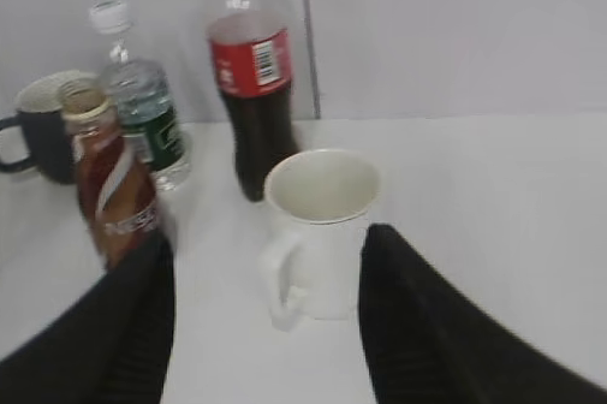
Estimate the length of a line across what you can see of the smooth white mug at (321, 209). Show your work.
True size ≈ 11.9 cm
Edges: (316, 318), (324, 149)
Apparent size = √((324 − 316)² + (318 − 149)²) = 169 px
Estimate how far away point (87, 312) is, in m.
0.086
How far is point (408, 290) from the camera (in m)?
0.092
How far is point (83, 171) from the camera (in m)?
0.415
